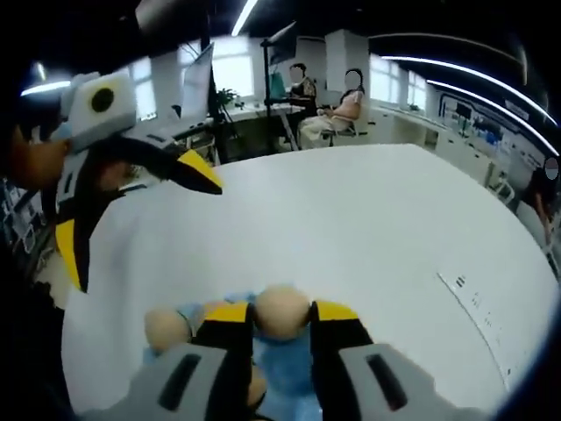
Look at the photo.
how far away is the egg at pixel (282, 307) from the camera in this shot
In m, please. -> 0.097
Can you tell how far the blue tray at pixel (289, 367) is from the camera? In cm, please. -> 9.5
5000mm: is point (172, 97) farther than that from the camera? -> no
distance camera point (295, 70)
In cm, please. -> 205.5
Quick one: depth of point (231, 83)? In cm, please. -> 296.2
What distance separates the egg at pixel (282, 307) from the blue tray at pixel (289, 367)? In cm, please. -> 5.1
